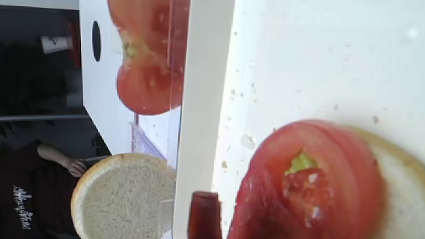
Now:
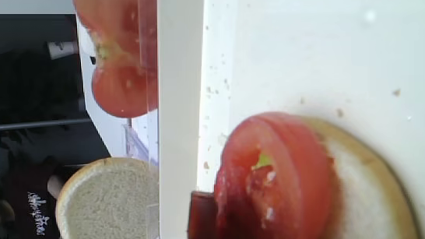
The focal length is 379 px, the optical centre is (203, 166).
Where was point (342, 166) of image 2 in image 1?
[385, 168]
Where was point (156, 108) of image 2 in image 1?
[178, 107]
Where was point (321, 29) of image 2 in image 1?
[362, 42]
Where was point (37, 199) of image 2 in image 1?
[23, 193]
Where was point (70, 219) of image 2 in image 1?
[85, 211]
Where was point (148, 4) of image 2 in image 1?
[180, 7]
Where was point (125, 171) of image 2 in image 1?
[141, 167]
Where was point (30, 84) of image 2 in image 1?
[18, 77]
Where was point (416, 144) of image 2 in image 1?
out of view
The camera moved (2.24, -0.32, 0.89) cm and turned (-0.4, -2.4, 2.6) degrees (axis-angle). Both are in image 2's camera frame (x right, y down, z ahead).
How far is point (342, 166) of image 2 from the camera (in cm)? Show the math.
In image 1: (385, 168)
Lens distortion: small
Without the rotation = (385, 168) rotated by (0.4, 2.4, -2.6) degrees = (405, 157)
Parallax in x = 405 - 342 = 63 px
Pixels from centre = 405 - 203 = 202 px
Depth = (focal length · move right - pixels from centre · move ahead) / parallax = (379 · 2.24 - 202 · 0.89) / 63 = (848.96 - 179.78) / 63 = 669.18 / 63 = 10.6 cm
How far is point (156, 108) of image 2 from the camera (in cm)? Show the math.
In image 1: (178, 107)
Lens distortion: small
Without the rotation = (178, 107) rotated by (0.4, 2.4, -2.6) degrees = (191, 105)
Parallax in x = 191 - 156 = 35 px
Pixels from centre = 191 - 203 = -12 px
Depth = (focal length · move right - pixels from centre · move ahead) / parallax = (379 · 2.24 - (-12) · 0.89) / 35 = (848.96 - (-10.68)) / 35 = 859.64 / 35 = 24.6 cm
